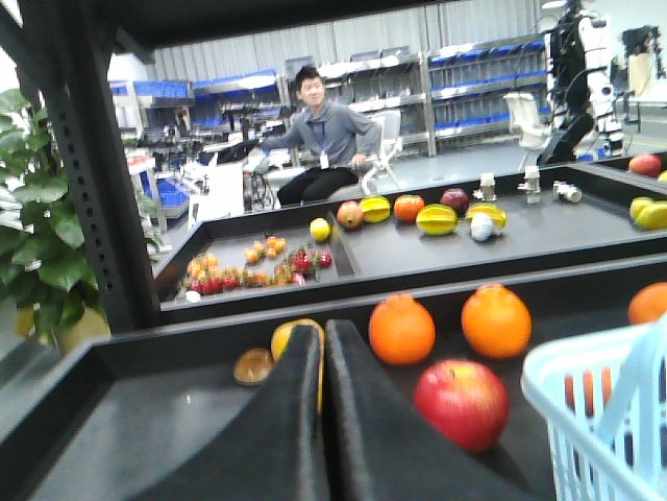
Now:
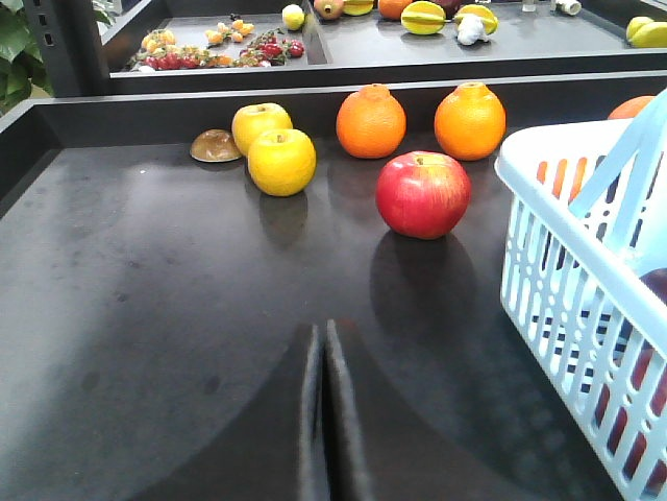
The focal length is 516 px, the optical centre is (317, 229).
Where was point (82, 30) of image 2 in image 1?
[138, 274]
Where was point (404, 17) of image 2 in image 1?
[419, 221]
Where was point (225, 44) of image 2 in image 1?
[261, 261]
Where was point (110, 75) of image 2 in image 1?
[161, 307]
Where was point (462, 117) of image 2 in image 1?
[487, 320]
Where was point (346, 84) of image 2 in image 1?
[373, 292]
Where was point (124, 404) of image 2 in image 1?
out of view
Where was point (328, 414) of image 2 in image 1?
on the gripper
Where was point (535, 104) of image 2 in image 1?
[556, 298]
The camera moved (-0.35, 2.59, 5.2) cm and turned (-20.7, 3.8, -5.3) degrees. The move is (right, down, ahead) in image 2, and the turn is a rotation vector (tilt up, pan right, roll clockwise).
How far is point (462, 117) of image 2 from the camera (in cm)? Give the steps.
Match in image 1: (487, 320)
Lens distortion: small
With the camera's turn undone = (487, 320) rotated by (20.7, -3.8, 5.3) degrees = (449, 145)
Shift in y = 145 - 117 = 28 px
Pixels from centre = 145 - 229 = -84 px
Depth = (focal length × move down - pixels from centre × move ahead) / shift = (516 × 2.59 - (-84) × 5.2) / 28 = (1336.44 - (-436.8)) / 28 = 1773.24 / 28 = 63.3 cm
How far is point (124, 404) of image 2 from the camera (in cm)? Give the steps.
Match in image 1: out of view, so can't triangulate
Estimated depth ≈ 37.5 cm
